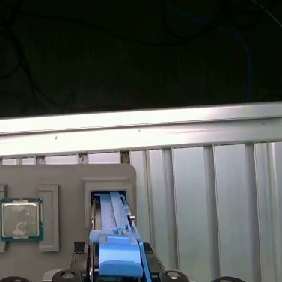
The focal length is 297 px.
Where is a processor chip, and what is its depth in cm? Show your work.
Position in the image: (22, 219)
Edge pixels: (0, 220), (43, 220)
Apparent span = 43 − 0 = 43 px
Real span ≈ 3.7 cm
Depth = focal length × real span / apparent span = 297 × 3.7 / 43 = 25.6 cm
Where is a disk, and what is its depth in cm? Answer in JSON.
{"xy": [112, 215], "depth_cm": 18.8}
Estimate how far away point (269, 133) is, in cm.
28.2
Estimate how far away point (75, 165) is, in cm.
27.5
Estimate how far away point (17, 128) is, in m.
0.28
